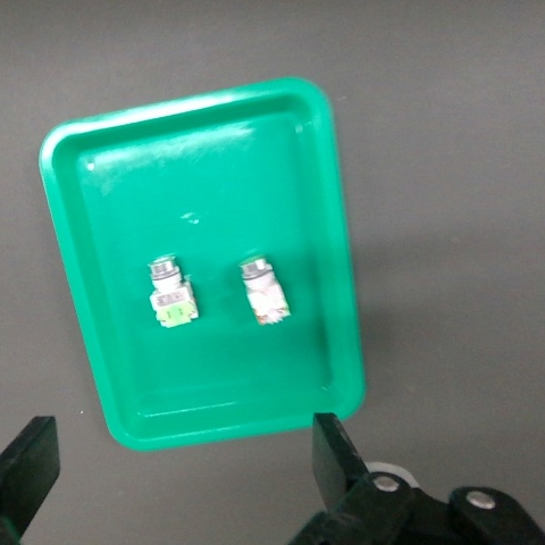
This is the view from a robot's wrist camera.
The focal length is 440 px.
Is the green tray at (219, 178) leftward or rightward of the gripper?
Answer: right
How much does the wrist need to advance for the fingertips to be even with the green tray? Use mm. Digits only.
Answer: 271
Am I supposed to move up or down in my camera frame to point at the green tray?
Answer: up
